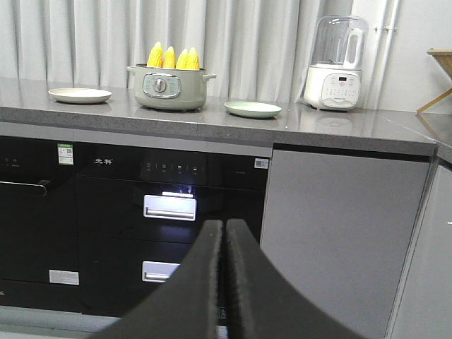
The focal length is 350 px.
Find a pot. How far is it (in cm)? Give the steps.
Location: (167, 88)
Edge pixels: (135, 85), (205, 90)
Size in pixels = sqrt((205 - 135)^2 + (90 - 85)^2) = 70 px
True size: about 24.2 cm
Depth = focal length * true size / size in pixels = 350 * 24.2 / 70 = 121.0 cm
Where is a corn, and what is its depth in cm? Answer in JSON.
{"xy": [156, 56], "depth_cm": 126.1}
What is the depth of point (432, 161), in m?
1.012
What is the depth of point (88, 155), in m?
1.063
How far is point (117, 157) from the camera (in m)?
1.082
